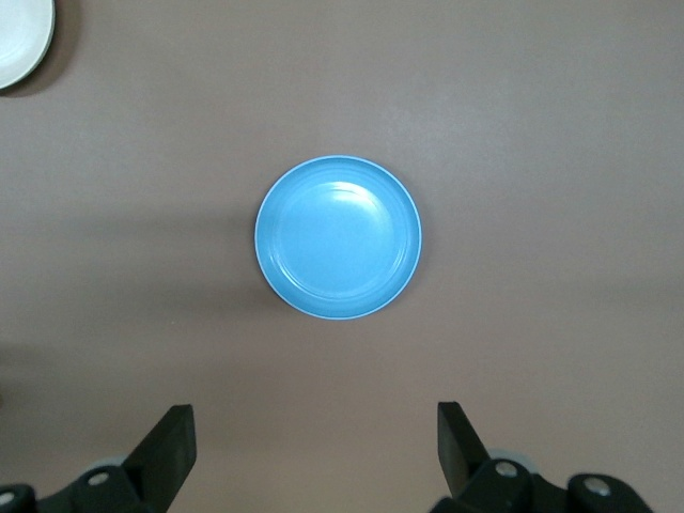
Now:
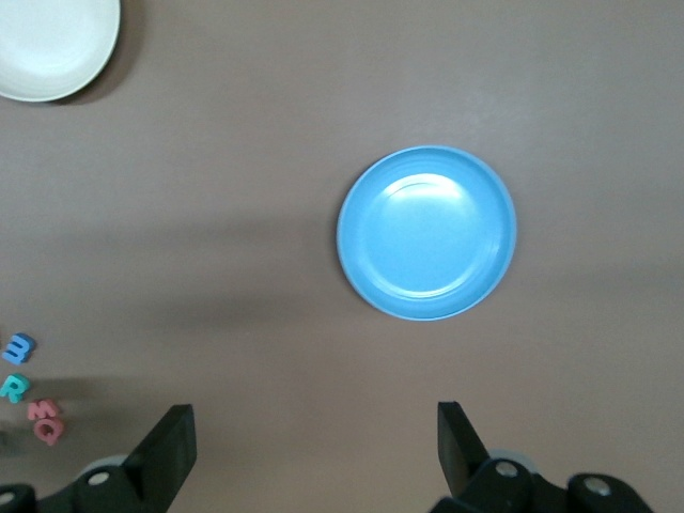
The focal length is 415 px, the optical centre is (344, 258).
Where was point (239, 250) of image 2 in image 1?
[166, 244]
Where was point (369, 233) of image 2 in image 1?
[286, 234]
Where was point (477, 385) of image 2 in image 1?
[387, 383]
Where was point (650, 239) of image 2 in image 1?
[552, 255]
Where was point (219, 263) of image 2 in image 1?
[147, 255]
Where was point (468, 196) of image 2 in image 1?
[380, 205]
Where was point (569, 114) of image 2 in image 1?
[478, 133]
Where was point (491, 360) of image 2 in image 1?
[401, 360]
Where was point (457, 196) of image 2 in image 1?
[371, 204]
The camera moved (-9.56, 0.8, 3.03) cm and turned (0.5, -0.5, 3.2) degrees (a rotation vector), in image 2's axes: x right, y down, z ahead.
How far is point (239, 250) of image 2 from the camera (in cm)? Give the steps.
Same point in image 1: (166, 244)
Lens distortion: small
Without the rotation = (166, 244) rotated by (-0.5, 0.5, -3.2) degrees = (170, 257)
Parallax in x = 170 − 239 = -69 px
Pixels from centre = 170 − 344 = -174 px
Depth = (focal length × move right − pixels from centre × move ahead) ÷ parallax = (415 × (-9.56) − (-174) × 3.03) ÷ (-69) = (-3967.4 − (-527.22)) ÷ (-69) = -3440.18 ÷ (-69) = 49.9 cm
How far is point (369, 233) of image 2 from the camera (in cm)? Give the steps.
Same point in image 1: (286, 234)
Lens distortion: small
Without the rotation = (286, 234) rotated by (-0.5, 0.5, -3.2) degrees = (289, 241)
Parallax in x = 289 − 369 = -80 px
Pixels from centre = 289 − 344 = -55 px
Depth = (focal length × move right − pixels from centre × move ahead) ÷ parallax = (415 × (-9.56) − (-55) × 3.03) ÷ (-80) = (-3967.4 − (-166.65)) ÷ (-80) = -3800.75 ÷ (-80) = 47.5 cm
